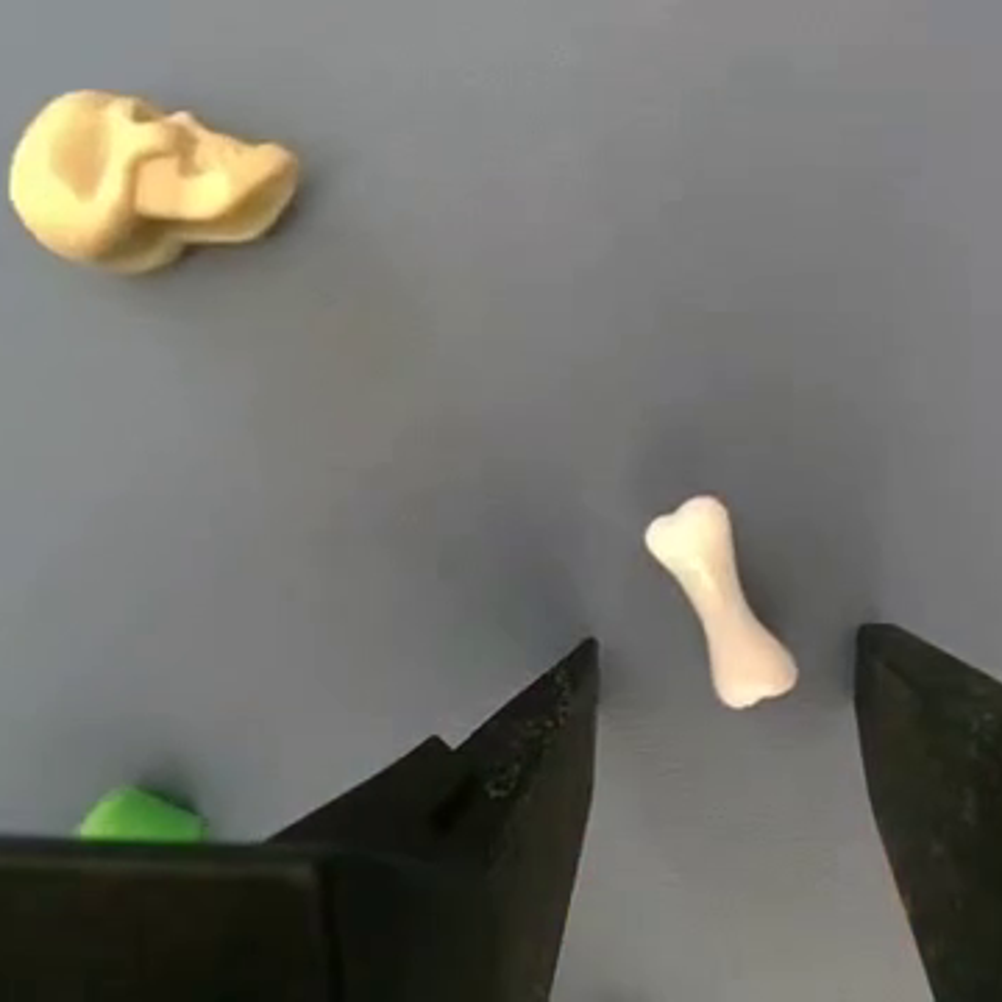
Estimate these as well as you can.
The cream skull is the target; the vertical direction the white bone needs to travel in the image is up.
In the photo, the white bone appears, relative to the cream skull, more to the right.
